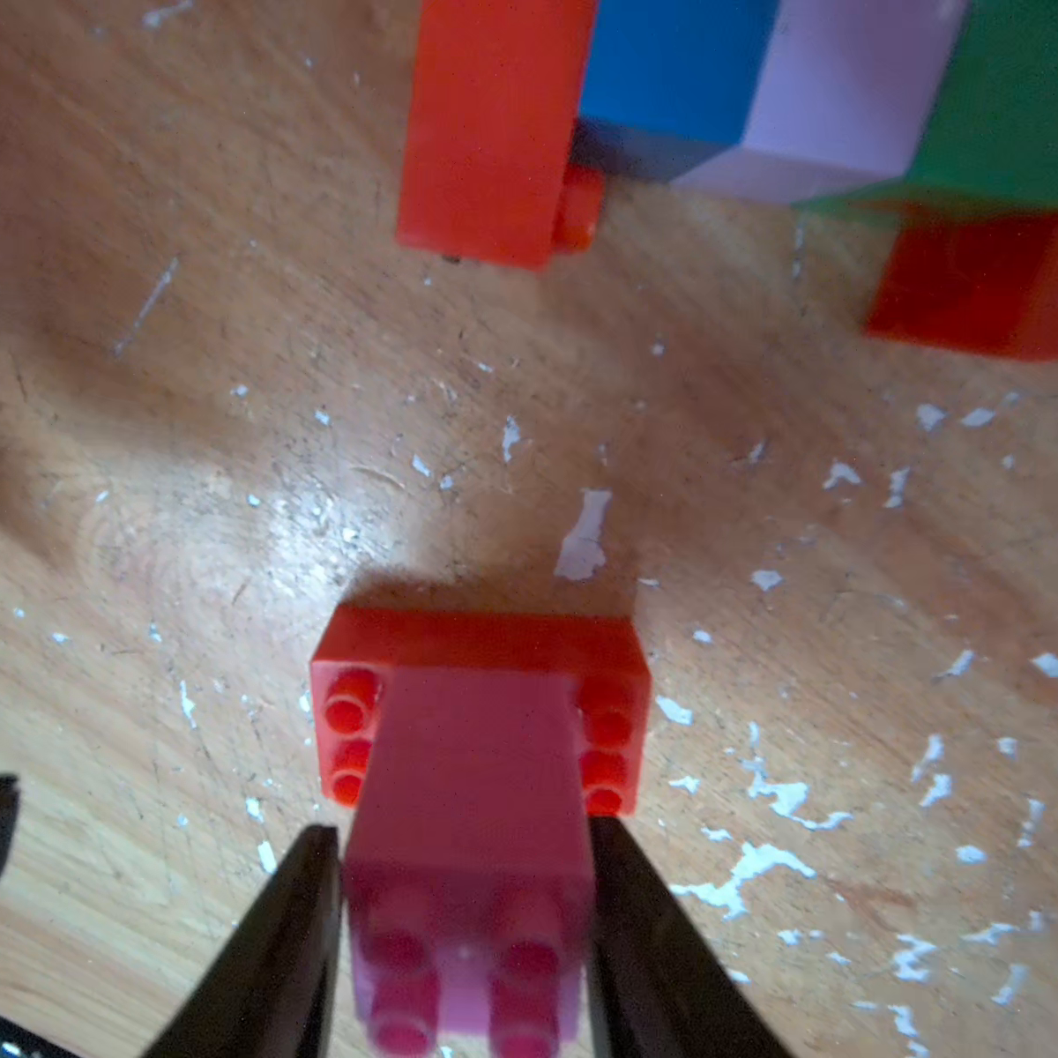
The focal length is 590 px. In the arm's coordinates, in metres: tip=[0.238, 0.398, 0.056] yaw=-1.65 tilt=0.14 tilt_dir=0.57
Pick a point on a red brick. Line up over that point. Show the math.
Red brick: pixel (480, 639)
Spot straight below the gripper: (465, 853)
Error right in the picture ≈ 0.000 m
Error up in the picture ≈ 0.017 m
Picture right, in the arm's axes = (cos(yaw), sin(yaw)) = (cos(-1.65), sin(-1.65)) = (-0.079, -0.997)
Picture up, in the arm's axes = (-sin(yaw), cos(yaw)) = (0.997, -0.079)
Move = error right · picture right + error up · picture up = 0.000 · (-0.079, -0.997) + 0.017 · (0.997, -0.079) = (0.017, -0.001) m
Target = tip + move = (0.238, 0.398) + (0.017, -0.001) = (0.255, 0.397) m
Distance to move = √(0.017² + (-0.001)²) = 0.017 m
Lined up to begin with (within 0.02 m)? 0.017 < 0.02, so yes
